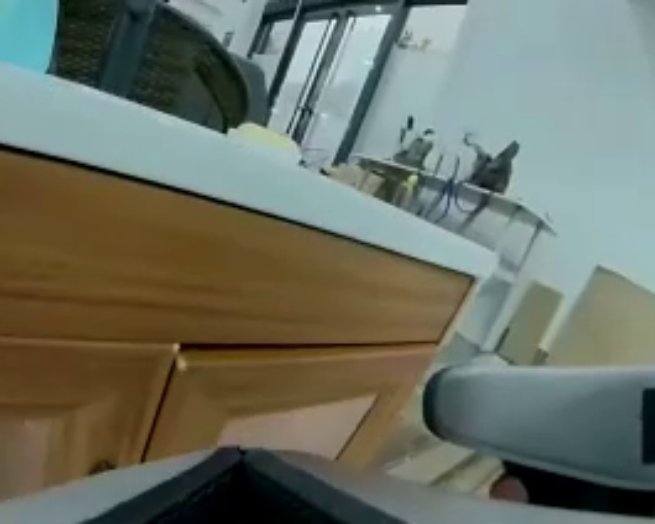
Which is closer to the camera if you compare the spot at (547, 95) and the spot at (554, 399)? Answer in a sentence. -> The nearer to the camera, of the spot at (547, 95) and the spot at (554, 399), is the spot at (554, 399).
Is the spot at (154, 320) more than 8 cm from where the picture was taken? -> Yes.
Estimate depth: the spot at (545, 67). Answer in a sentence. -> The spot at (545, 67) has a depth from the camera of 220.1 cm.
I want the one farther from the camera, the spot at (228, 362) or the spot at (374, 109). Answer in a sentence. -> Between the spot at (228, 362) and the spot at (374, 109), the one lying at greater depth is the spot at (374, 109).
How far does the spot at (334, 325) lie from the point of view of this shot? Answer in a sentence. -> The spot at (334, 325) has a depth from the camera of 24.0 cm.
